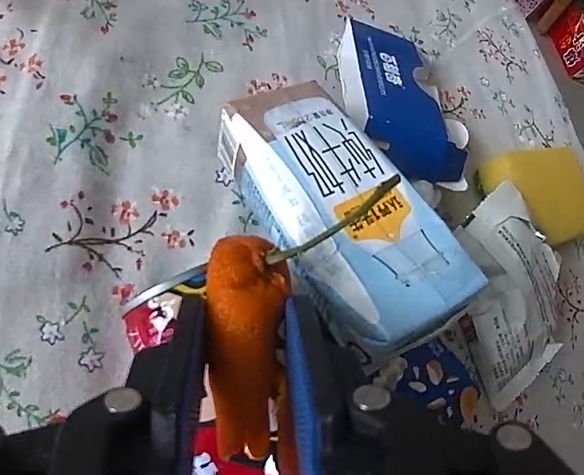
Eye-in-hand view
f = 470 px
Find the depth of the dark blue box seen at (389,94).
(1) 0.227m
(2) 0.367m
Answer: 1
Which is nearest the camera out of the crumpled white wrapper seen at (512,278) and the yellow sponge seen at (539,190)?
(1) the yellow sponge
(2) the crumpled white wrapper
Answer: 2
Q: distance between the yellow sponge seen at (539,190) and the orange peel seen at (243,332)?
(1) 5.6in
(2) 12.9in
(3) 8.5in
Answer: 3
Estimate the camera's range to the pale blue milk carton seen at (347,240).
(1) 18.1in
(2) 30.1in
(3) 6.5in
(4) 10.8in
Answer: 3
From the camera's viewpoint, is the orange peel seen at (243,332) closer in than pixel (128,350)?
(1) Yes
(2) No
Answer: 1
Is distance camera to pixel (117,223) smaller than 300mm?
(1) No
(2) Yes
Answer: 2
